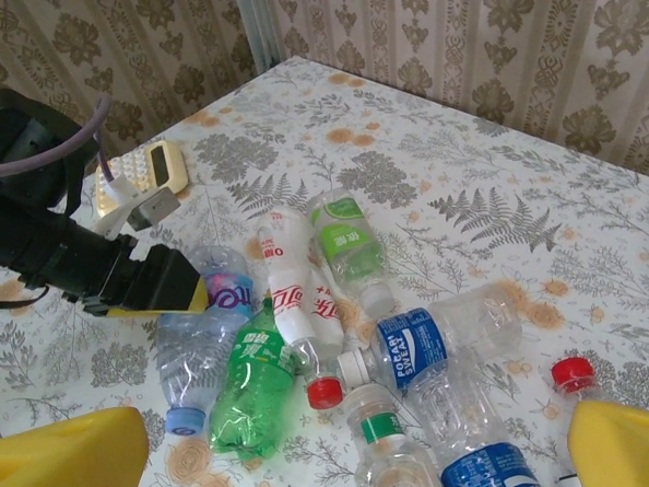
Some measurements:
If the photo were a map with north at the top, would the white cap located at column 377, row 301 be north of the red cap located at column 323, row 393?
yes
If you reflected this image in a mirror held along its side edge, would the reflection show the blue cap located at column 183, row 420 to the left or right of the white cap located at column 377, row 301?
right
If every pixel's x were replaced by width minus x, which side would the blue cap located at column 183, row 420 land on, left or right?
right
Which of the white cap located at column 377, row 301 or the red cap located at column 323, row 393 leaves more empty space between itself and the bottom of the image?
the white cap
